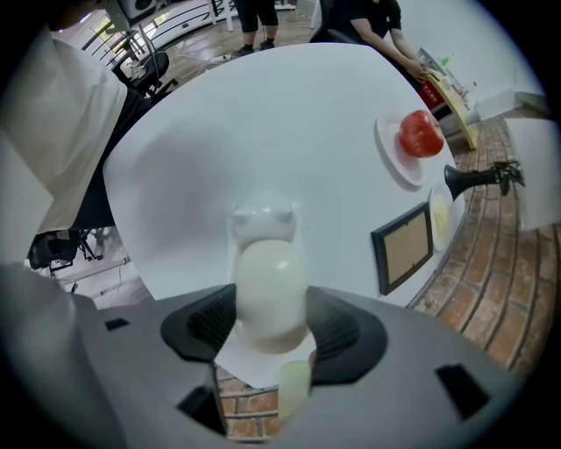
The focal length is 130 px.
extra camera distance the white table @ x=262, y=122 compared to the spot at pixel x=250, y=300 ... 7.5 centimetres.
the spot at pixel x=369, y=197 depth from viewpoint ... 16.0 centimetres.
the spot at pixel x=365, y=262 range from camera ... 16.2 centimetres.
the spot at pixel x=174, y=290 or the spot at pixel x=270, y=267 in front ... The spot at pixel x=270, y=267.
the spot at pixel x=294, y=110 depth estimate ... 15.2 centimetres.
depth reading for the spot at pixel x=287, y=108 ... 15.1 centimetres.
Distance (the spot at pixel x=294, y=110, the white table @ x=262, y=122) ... 4.9 centimetres.
